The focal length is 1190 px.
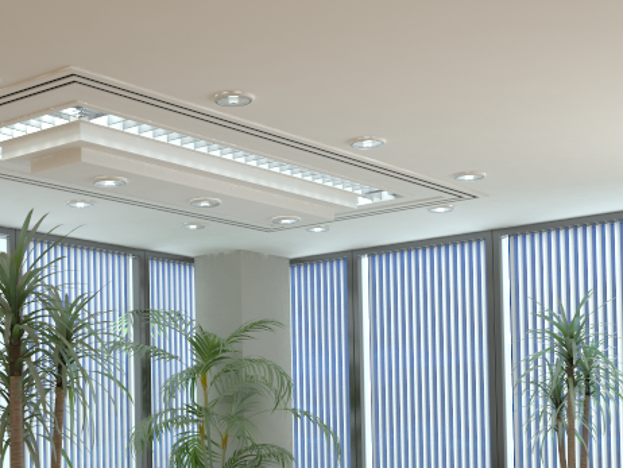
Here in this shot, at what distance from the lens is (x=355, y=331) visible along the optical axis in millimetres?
11828

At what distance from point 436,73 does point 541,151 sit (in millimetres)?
2009

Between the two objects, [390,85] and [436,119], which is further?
[436,119]

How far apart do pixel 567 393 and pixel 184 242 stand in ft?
12.4

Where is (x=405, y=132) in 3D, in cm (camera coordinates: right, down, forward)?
(57, -61, 761)

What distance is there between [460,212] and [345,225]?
3.41 ft

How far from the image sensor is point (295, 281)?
12473 mm

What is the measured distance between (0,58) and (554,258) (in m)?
6.24

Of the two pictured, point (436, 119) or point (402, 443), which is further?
point (402, 443)

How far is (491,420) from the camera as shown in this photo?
10.8 m

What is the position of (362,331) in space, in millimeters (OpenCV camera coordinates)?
(500, 960, 11842)

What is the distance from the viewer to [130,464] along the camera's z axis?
11.1 meters

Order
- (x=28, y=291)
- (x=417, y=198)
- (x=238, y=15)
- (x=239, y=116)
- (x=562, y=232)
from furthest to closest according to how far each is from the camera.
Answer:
1. (x=562, y=232)
2. (x=417, y=198)
3. (x=239, y=116)
4. (x=238, y=15)
5. (x=28, y=291)

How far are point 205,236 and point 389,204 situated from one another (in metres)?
1.99

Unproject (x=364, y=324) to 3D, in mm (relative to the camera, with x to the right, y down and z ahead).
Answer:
(528, 897, 11893)

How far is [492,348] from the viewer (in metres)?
10.9

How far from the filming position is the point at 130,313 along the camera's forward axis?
11436 millimetres

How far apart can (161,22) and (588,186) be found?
481 centimetres

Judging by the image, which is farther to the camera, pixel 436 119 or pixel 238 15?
pixel 436 119

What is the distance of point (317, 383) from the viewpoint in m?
12.1

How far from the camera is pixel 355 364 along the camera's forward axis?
11.8m

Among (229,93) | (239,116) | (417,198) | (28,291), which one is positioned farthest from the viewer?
(417,198)

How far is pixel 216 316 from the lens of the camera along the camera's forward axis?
1179cm
